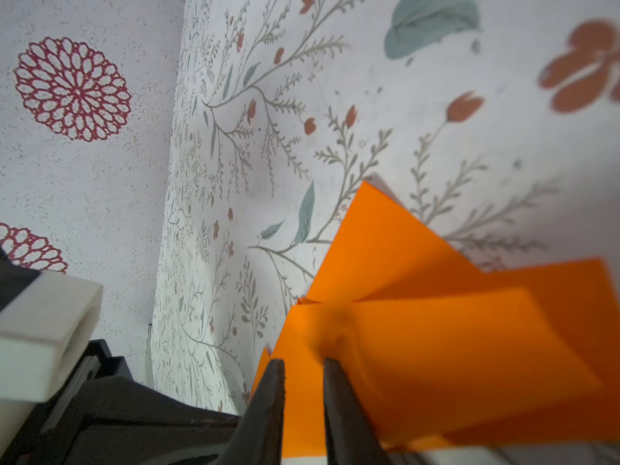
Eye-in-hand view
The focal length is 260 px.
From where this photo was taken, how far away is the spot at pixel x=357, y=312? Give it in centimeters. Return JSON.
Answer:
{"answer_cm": 9}
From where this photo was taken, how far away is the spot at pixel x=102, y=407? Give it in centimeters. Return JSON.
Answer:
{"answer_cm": 13}
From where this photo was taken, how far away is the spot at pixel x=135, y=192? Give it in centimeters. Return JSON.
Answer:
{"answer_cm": 58}
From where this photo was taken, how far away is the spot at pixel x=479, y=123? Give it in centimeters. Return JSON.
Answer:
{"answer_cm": 6}
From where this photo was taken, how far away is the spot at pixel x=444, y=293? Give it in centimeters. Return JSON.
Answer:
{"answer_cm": 7}
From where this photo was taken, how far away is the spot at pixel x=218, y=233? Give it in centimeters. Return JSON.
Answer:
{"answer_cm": 23}
